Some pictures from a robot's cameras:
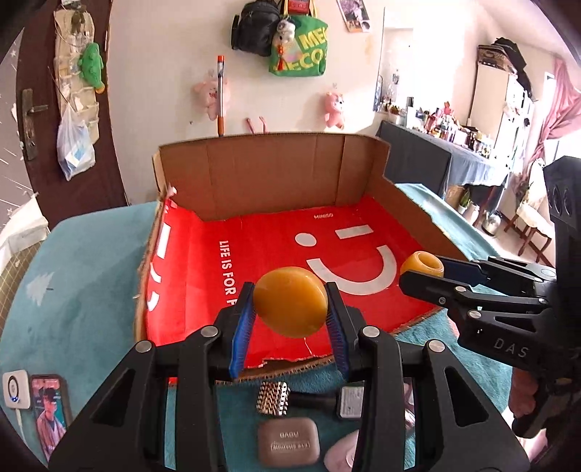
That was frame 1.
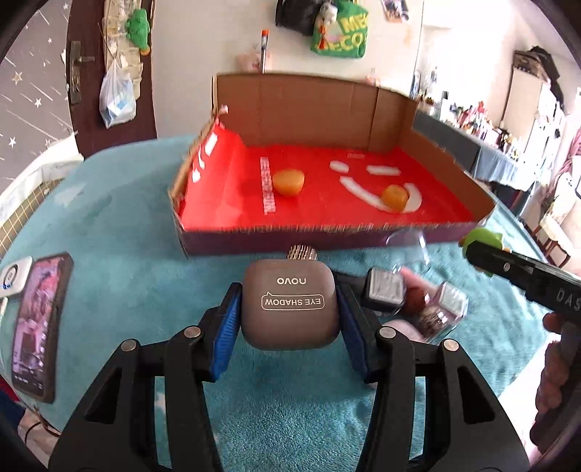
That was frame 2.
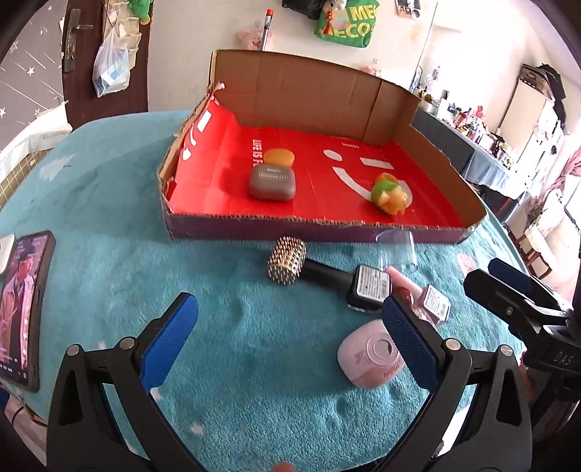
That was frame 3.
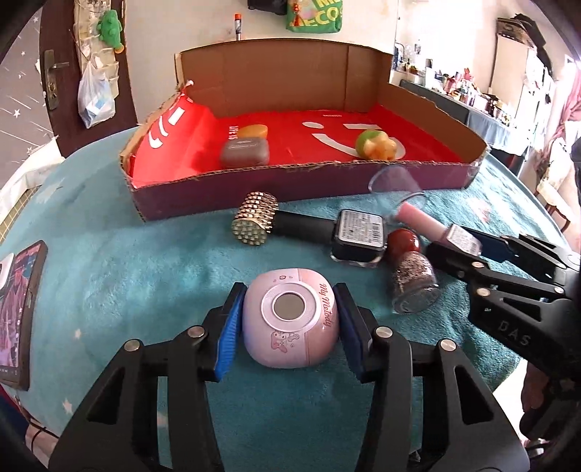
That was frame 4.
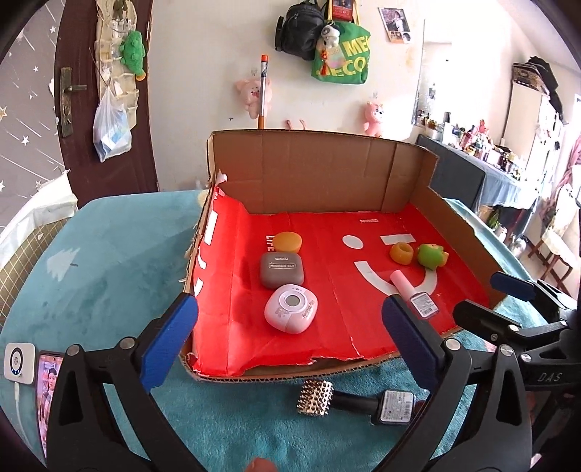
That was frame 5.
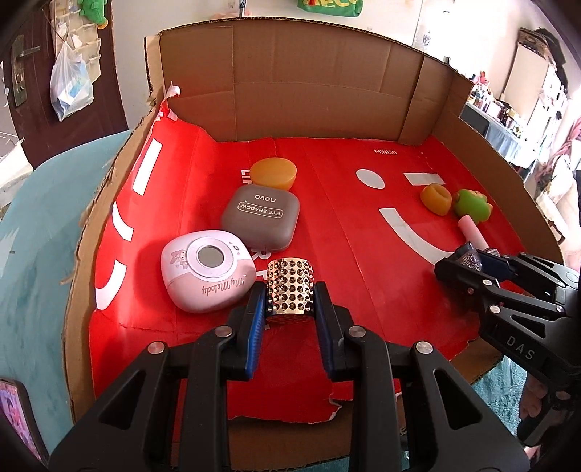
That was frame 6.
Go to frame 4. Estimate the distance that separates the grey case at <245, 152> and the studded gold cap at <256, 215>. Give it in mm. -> It comes to 92 mm.
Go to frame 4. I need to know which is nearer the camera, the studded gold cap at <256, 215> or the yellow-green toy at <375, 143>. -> Going with the studded gold cap.
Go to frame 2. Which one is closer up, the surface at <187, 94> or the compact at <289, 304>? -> the compact at <289, 304>
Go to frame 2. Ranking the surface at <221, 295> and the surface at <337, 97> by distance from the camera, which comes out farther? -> The surface at <337, 97> is further away.
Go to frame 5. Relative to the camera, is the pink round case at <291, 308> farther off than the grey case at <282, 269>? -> No.
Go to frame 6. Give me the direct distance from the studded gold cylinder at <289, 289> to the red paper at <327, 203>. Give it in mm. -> About 95 mm.
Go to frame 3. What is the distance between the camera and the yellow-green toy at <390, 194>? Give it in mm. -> Depth: 238 mm.
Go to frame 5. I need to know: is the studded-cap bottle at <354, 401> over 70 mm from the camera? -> Yes.
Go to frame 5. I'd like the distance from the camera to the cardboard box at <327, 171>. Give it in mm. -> Approximately 334 mm.
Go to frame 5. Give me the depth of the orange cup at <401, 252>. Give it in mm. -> Depth: 287 mm.
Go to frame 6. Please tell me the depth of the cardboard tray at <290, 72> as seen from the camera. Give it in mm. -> Somewhere near 181 mm.
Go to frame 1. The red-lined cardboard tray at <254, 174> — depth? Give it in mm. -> The red-lined cardboard tray at <254, 174> sits about 332 mm away.
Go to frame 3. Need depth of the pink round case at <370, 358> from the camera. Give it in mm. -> That's 121 mm.
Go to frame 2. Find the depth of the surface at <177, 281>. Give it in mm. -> Approximately 170 mm.
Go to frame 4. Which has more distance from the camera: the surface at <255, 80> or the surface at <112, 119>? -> My answer is the surface at <112, 119>.
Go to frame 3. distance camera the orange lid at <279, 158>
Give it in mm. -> Approximately 259 mm.
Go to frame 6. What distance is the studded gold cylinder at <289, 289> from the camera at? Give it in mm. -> That's 106 mm.
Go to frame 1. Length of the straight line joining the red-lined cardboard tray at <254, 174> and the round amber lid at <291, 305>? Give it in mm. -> I'd say 268 mm.
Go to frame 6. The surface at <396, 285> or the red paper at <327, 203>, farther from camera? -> The red paper at <327, 203>.
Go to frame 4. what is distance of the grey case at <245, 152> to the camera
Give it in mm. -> It's 204 mm away.
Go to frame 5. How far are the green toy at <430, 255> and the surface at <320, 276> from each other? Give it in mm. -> My estimate is 163 mm.
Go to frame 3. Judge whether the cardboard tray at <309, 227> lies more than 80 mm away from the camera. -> Yes.
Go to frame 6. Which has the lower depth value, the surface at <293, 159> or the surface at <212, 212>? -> The surface at <212, 212>, I think.
